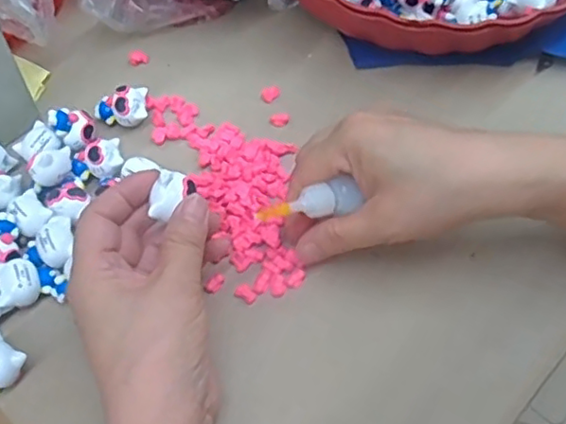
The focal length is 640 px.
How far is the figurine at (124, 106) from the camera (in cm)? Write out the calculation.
Endpoints: (94, 107), (147, 107)
Actual size ≈ 3.4 cm
Size in pixels = 147 - 94 = 53 px
Depth = focal length · actual size / size in pixels = 640 · 3.4 / 53 = 41.1 cm
